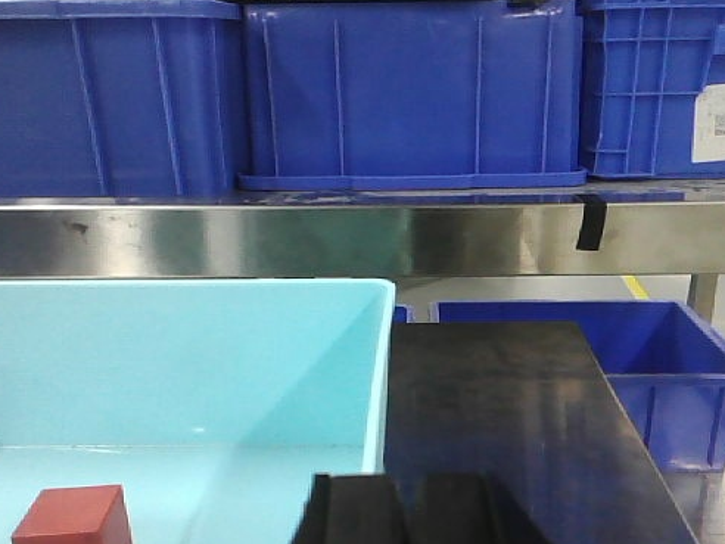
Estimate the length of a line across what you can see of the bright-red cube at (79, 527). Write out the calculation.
True size ≈ 4.8 cm
Opposite edges: (16, 527), (130, 527)
Size in the image = 130 − 16 = 114 px
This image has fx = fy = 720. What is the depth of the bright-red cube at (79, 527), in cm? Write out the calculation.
Distance from the camera = focal length × true size ÷ size in the image = 720 × 4.8 ÷ 114 = 30.3 cm
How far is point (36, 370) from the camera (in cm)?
41.9
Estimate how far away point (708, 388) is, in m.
1.126
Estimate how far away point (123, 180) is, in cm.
64.5
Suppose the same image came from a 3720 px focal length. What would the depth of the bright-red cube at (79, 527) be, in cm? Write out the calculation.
Distance from the camera = focal length × true size ÷ size in the image = 3720 × 4.8 ÷ 114 = 156.6 cm
